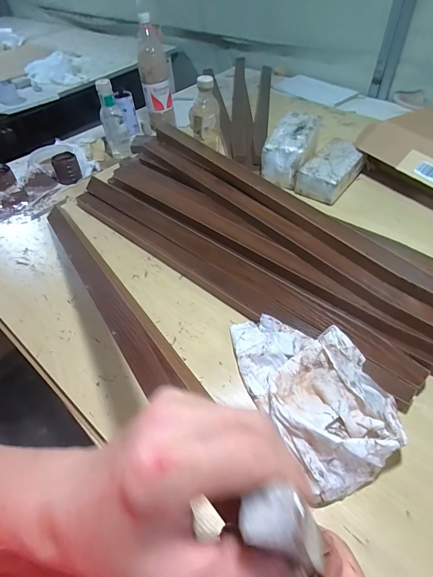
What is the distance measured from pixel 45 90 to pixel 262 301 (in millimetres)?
1414

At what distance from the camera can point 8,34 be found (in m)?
1.743

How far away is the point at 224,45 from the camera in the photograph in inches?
62.32

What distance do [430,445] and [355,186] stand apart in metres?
0.611

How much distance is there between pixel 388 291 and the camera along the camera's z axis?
0.513 metres

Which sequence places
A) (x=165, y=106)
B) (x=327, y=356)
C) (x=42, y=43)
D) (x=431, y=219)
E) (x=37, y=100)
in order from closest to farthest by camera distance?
(x=327, y=356), (x=431, y=219), (x=165, y=106), (x=37, y=100), (x=42, y=43)

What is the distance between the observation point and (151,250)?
27.66 inches

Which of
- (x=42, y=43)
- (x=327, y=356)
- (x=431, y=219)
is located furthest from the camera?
(x=42, y=43)

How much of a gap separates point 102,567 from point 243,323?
1.458 ft

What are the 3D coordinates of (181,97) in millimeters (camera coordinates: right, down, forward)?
(-138, -764, 1312)

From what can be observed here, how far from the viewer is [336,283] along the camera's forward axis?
0.561 m

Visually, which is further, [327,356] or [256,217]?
[256,217]

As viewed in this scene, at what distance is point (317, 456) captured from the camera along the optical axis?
1.272 ft

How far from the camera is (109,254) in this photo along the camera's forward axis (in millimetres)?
688

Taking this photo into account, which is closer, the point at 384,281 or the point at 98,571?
the point at 98,571

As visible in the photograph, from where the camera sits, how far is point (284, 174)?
0.813 metres

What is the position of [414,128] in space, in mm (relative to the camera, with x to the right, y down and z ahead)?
(497, -403, 825)

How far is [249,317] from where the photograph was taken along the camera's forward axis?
0.569 metres

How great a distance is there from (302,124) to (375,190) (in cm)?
25.2

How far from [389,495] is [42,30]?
284.8cm

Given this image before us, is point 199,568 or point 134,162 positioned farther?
point 134,162

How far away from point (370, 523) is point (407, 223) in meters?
0.606

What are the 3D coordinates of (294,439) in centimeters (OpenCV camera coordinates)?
(9.3, 18.1, 39.4)
